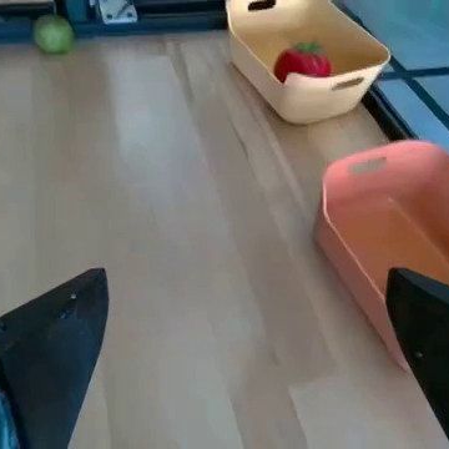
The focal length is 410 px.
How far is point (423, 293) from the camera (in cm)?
9.0
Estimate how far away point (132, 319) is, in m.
0.344
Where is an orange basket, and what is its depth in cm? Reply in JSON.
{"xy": [410, 216], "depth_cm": 42.9}
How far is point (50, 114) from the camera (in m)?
0.492
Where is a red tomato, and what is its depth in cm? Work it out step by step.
Position in the image: (302, 60)
Edge pixels: (275, 64), (326, 58)
Size in pixels = sqrt((326 - 275)^2 + (64 - 58)^2) = 51 px
Physical size: about 6.2 cm
Distance = focal length * physical size / size in pixels = 410 * 6.2 / 51 = 49.8 cm
